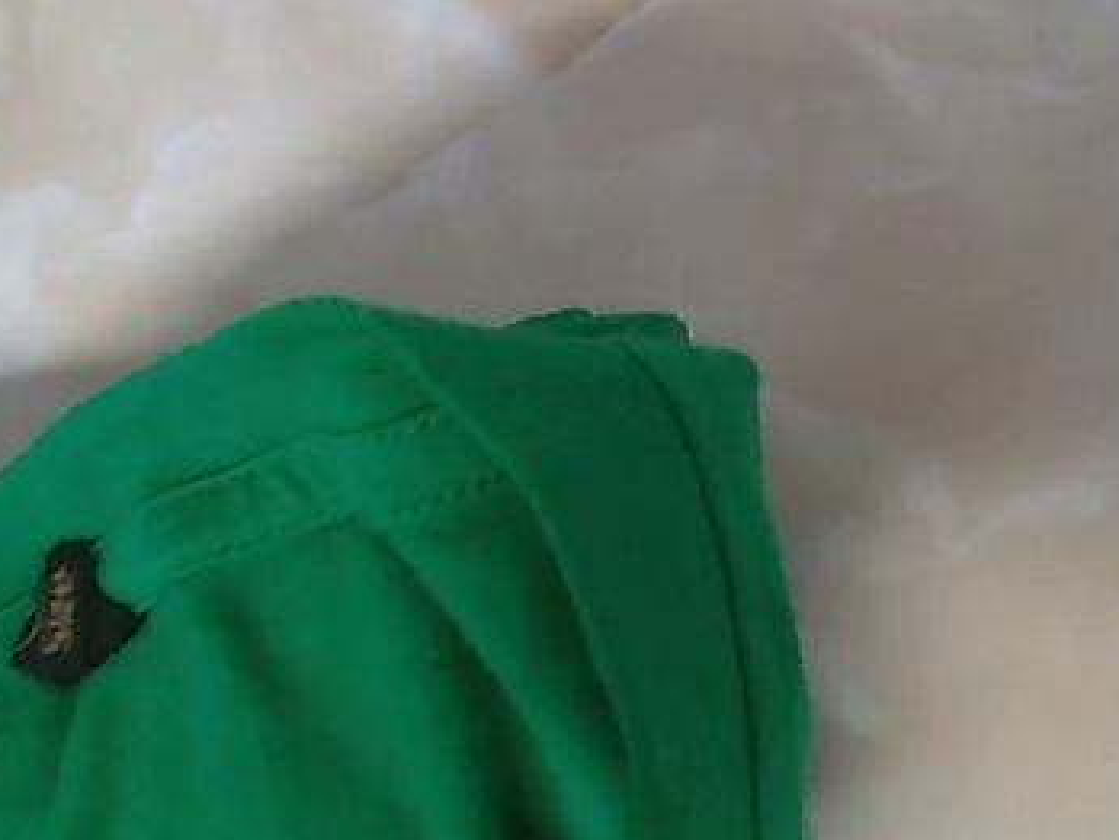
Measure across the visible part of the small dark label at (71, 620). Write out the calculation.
Real size ≈ 1.2 cm
Opposite edges: (40, 589), (108, 657)
Size in the image = √((108 - 40)² + (657 - 589)²) = 96 px
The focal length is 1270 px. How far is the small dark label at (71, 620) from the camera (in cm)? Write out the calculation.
Depth = focal length × real size / size in the image = 1270 × 1.2 / 96 = 15.9 cm
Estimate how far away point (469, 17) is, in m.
0.163
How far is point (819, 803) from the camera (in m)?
0.153
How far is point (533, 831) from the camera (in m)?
0.131
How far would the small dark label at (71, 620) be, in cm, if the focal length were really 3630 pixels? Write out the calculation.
Depth = focal length × real size / size in the image = 3630 × 1.2 / 96 = 45.4 cm
